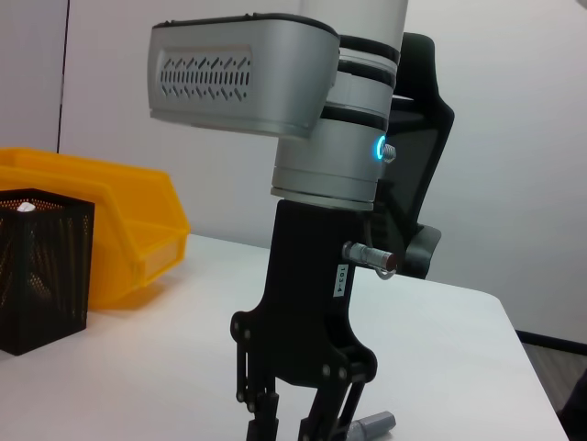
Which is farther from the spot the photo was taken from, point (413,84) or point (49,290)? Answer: Point (413,84)
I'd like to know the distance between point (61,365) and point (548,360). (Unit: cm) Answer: 272cm
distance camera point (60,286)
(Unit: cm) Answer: 44cm
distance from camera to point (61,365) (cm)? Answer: 41cm
